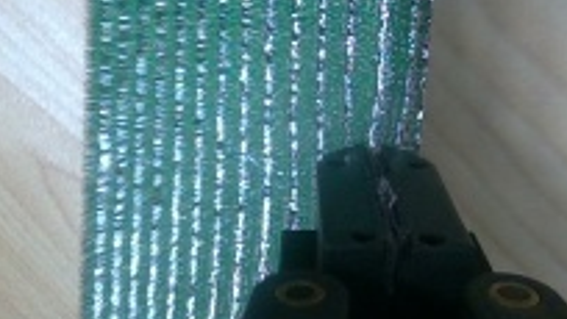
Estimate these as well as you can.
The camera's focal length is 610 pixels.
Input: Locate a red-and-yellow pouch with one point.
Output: Not in the image
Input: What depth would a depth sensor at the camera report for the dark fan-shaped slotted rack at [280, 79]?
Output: Dark fan-shaped slotted rack not found
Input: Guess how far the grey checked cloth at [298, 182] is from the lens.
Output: No grey checked cloth in view
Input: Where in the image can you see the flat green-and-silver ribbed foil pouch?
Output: [257, 76]
